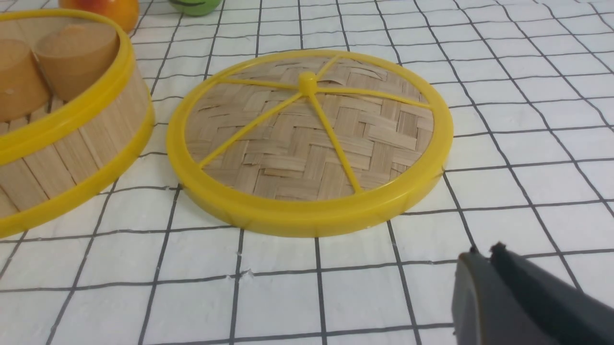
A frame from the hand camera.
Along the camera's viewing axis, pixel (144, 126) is 0.349 m out.
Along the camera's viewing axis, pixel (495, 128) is 0.347 m out.
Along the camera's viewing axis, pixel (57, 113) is 0.272 m out.
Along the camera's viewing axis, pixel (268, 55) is 0.421 m out.
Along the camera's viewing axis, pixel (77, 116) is 0.282 m out.
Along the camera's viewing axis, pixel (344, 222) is 0.268 m out.
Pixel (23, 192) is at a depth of 0.279 m.
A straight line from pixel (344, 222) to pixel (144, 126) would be 0.188 m long.
